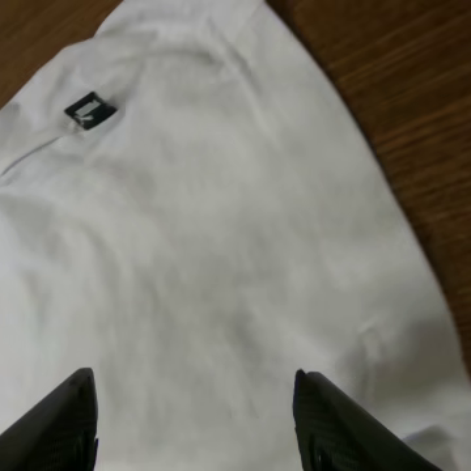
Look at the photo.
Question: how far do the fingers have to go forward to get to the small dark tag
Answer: About 11.2 cm.

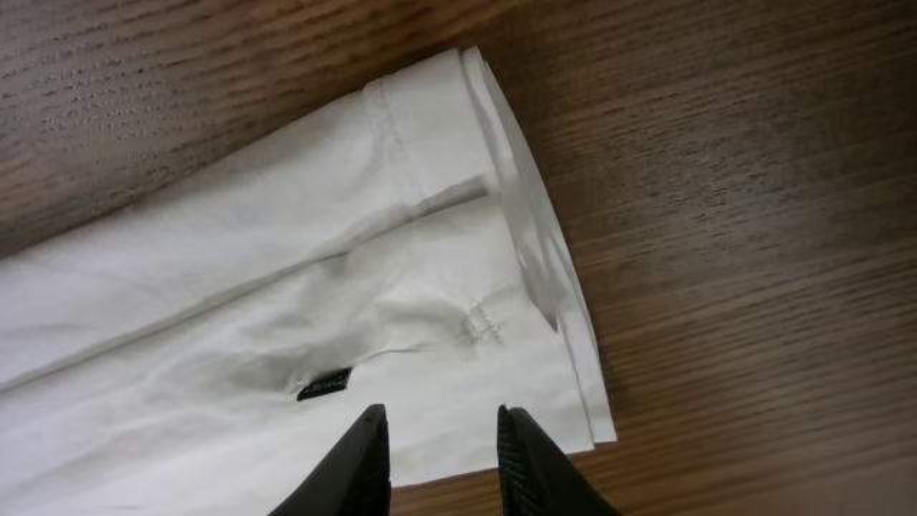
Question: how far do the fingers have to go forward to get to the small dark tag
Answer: About 7.3 cm.

